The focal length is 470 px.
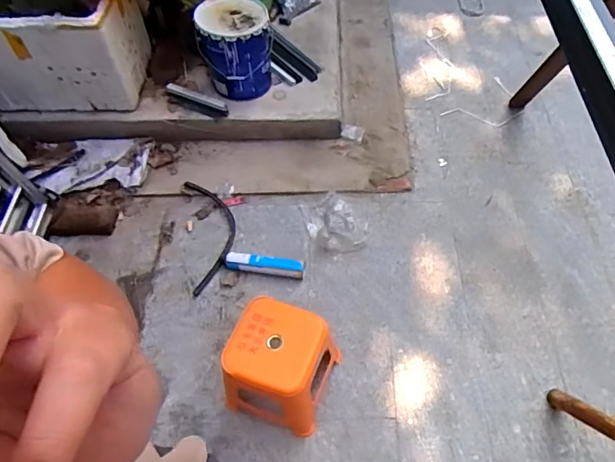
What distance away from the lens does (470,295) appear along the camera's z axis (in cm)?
174.6

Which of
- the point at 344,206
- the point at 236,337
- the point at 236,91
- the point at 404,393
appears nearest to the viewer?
the point at 236,337

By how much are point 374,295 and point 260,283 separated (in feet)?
1.43

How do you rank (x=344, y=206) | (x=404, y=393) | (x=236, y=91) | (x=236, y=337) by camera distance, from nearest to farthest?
(x=236, y=337)
(x=404, y=393)
(x=344, y=206)
(x=236, y=91)

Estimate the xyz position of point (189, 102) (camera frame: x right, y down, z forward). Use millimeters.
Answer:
(-506, -563, 2153)

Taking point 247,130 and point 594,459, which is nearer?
point 594,459

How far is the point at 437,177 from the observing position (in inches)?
82.15

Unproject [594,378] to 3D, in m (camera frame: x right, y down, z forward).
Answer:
(0.992, 0.511, 1.535)

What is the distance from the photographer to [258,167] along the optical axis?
216.5 centimetres

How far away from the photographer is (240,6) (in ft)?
6.66

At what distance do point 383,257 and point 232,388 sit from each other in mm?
739

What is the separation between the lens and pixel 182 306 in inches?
72.21

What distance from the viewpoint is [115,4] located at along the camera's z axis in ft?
6.57

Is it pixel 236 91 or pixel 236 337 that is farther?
pixel 236 91

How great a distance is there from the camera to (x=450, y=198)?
201.1cm

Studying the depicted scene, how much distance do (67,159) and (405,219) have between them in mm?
1492

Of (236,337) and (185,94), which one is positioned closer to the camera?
(236,337)

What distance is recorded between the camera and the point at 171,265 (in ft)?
6.35

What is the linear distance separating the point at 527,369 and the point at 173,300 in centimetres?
130.6

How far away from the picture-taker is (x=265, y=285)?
1.84 meters

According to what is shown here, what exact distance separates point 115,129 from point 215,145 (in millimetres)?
464

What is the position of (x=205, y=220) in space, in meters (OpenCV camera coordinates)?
(-0.417, -0.047, 2.043)

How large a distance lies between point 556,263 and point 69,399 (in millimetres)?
1976
